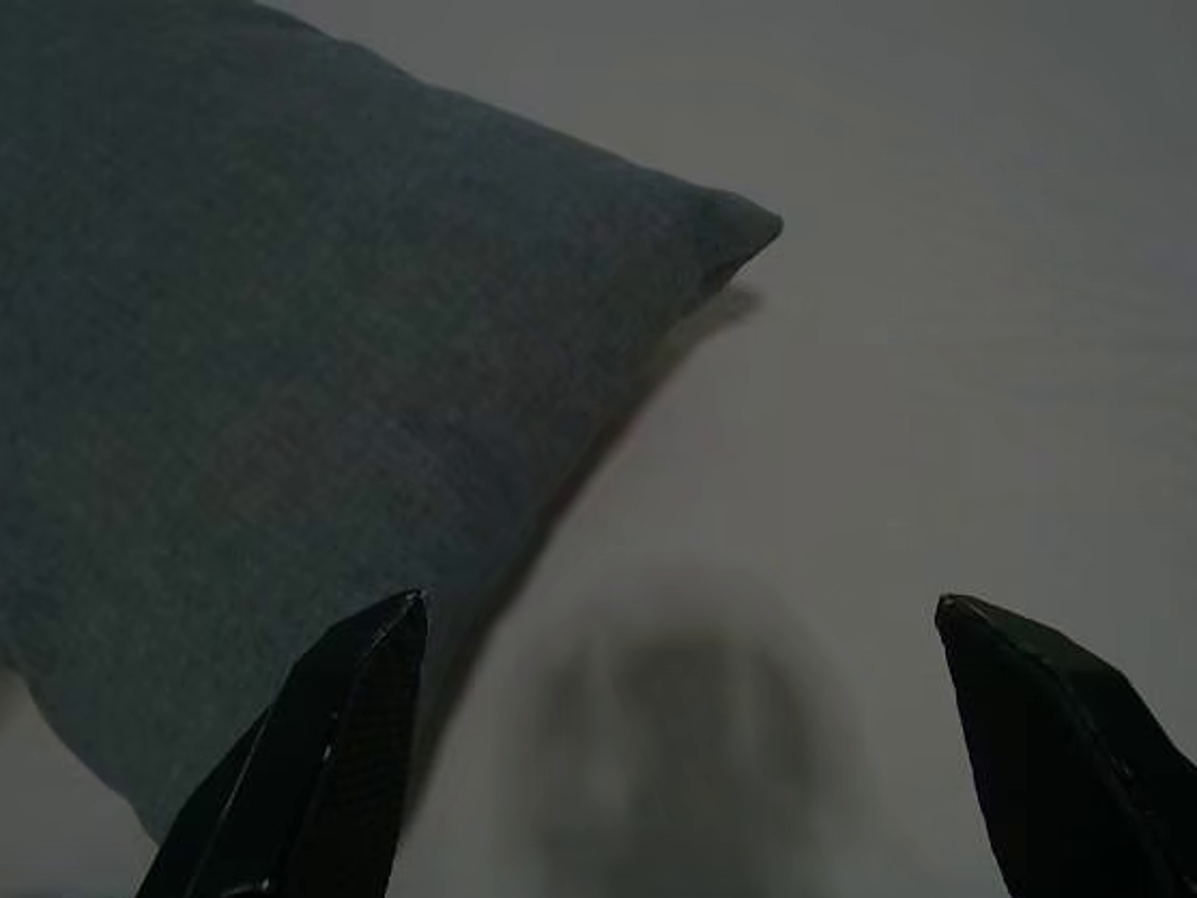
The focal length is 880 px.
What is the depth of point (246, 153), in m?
0.261
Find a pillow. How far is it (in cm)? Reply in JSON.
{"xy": [228, 364], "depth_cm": 23.5}
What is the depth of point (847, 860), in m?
0.276
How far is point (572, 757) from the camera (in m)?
0.295
